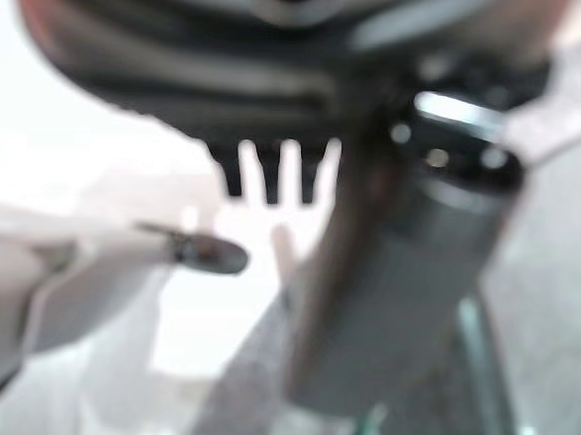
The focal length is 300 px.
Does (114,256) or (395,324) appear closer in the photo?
(395,324)

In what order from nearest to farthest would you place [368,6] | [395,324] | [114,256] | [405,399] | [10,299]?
[368,6] → [395,324] → [10,299] → [405,399] → [114,256]

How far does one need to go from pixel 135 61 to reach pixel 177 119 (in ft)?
0.057

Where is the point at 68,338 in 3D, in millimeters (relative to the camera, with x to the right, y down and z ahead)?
(-126, 69, 168)

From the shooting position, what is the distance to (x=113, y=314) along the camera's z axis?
216 millimetres

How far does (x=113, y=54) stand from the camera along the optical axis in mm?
48

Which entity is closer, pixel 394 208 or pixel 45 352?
pixel 394 208

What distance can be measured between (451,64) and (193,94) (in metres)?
0.042

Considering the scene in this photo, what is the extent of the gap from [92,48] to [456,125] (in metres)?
0.057

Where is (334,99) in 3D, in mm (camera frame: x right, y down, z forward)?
(7, -20, 52)

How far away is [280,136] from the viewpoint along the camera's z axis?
0.072m

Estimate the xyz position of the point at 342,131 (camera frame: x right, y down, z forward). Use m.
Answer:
(0.011, -0.018, 0.063)

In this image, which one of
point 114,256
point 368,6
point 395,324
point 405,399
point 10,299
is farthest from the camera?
point 114,256

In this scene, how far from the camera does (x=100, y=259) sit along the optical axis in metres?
0.196

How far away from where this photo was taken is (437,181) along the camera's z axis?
1.70 inches

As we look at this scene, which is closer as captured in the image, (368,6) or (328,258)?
(368,6)

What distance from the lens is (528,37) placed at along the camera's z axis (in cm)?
3.9

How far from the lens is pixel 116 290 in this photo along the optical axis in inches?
8.32

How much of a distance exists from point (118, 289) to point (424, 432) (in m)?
0.214

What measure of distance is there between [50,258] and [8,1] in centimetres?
48.2

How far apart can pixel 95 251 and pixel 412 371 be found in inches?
8.01

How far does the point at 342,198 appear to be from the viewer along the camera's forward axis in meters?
0.064

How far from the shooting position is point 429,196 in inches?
1.71
